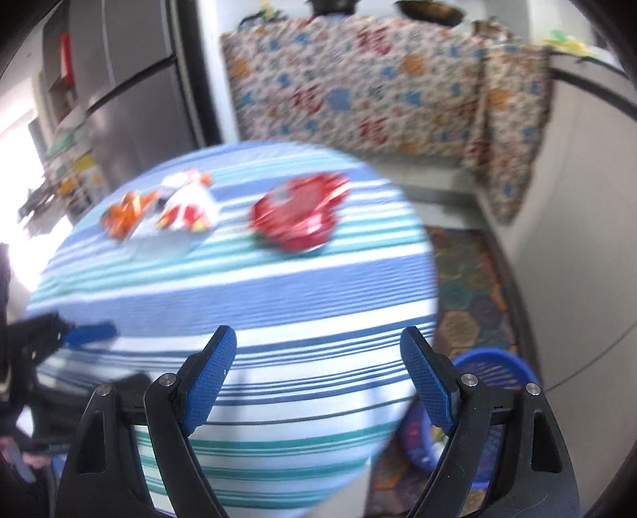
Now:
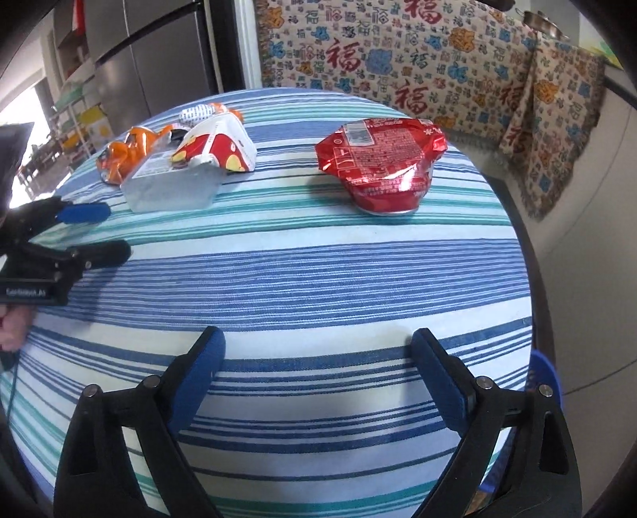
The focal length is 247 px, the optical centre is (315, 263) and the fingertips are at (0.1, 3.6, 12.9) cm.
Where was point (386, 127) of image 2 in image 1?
[300, 186]
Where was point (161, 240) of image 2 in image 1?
[154, 280]
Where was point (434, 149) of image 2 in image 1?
[332, 197]
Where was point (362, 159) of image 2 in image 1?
[281, 214]
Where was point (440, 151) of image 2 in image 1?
[338, 198]
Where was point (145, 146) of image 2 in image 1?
[138, 209]
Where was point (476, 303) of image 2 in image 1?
[371, 308]
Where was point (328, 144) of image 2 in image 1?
[260, 205]
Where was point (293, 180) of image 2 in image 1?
[241, 232]
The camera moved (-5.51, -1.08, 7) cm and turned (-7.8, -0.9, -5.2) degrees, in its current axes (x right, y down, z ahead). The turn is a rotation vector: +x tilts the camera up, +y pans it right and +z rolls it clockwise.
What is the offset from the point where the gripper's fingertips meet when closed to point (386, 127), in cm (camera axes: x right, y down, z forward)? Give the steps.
In image 1: (300, 186)
Lens distortion: too large to triangulate
Estimated depth ≈ 16.0 cm
Right of the camera ≈ 5.4 cm
Down from the camera ≈ -10.3 cm
From the fingertips = (right, down, depth) − fingertips = (5.4, -10.3, 16.0) − (0.1, 3.6, 12.9) = (5.3, -13.9, 3.1) cm
Between the fingers? no
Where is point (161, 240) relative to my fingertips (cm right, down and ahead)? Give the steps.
In image 1: (154, 280)
Lens distortion: too large to triangulate
Estimated depth ≈ 15.7 cm
Right of the camera ≈ -11.5 cm
Down from the camera ≈ -1.7 cm
From the fingertips = (right, down, depth) − fingertips = (-11.5, -1.7, 15.7) − (0.1, 3.6, 12.9) = (-11.6, -5.3, 2.8) cm
Between the fingers? no
